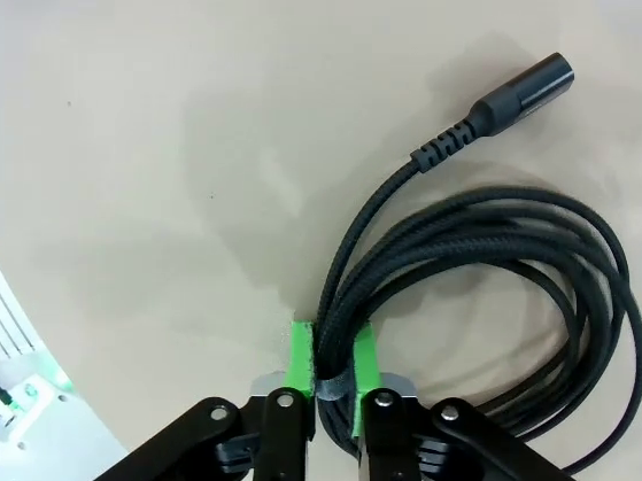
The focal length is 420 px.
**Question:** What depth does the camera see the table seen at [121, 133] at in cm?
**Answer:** 13.3 centimetres

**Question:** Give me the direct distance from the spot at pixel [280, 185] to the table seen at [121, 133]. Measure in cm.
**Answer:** 6.0 centimetres

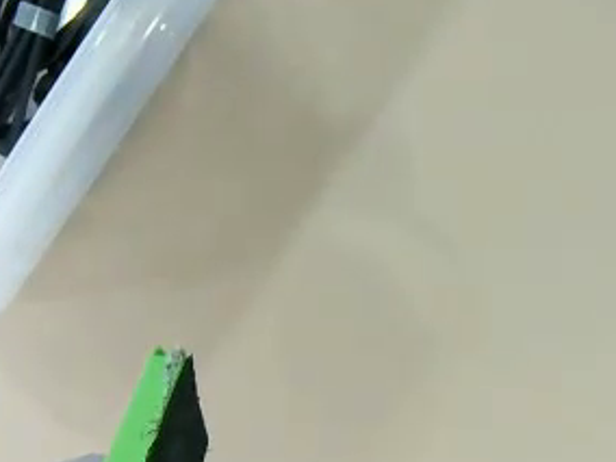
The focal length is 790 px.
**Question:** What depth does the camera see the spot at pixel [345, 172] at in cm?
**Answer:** 39.8 centimetres

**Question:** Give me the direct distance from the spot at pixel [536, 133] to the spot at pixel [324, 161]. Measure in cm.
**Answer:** 10.9 centimetres

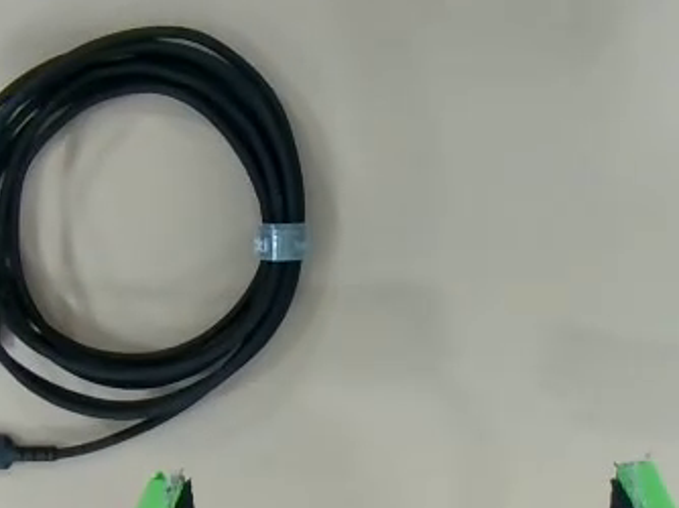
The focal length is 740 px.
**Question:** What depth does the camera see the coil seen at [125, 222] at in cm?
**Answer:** 26.6 centimetres

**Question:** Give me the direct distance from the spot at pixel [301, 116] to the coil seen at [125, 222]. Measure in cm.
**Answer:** 7.6 centimetres

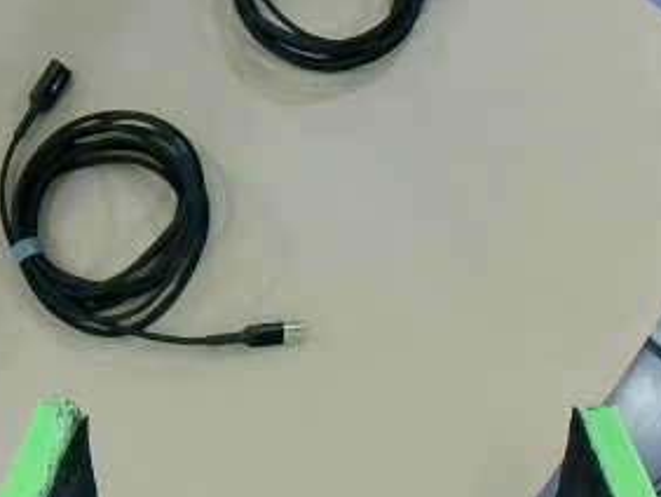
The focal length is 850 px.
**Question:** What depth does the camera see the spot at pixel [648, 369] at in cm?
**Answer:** 147.7 centimetres

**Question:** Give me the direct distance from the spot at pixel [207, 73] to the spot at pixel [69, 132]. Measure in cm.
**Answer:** 10.1 centimetres

